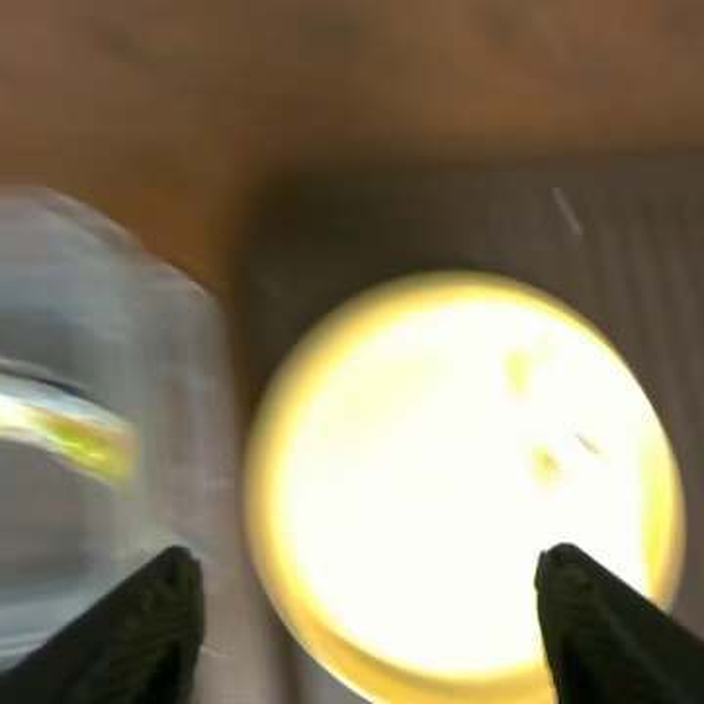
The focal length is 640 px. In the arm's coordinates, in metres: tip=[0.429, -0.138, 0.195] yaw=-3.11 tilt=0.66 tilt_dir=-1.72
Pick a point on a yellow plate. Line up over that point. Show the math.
Yellow plate: at (462, 442)
Going straight down, the gripper lands at: (301, 512)
Error right in the image ~ 0.074 m
Error up in the image ~ 0.032 m
Image right, in the arm's axes = (cos(yaw), sin(yaw)) = (cos(-3.11), sin(-3.11)) = (-1.000, -0.032)
Image up, in the arm's axes = (-sin(yaw), cos(yaw)) = (0.032, -1.000)
Move = error right * image right + error up * image up = 0.074 * (-1.000, -0.032) + 0.032 * (0.032, -1.000) = (-0.073, -0.034) m
Goal = tip + move = (0.429, -0.138) + (-0.073, -0.034) = (0.356, -0.172) m
Distance to move = sqrt((-0.073)**2 + (-0.034)**2) = 0.081 m
Lined up already (within 0.02 m)? 0.081 >= 0.02, so no
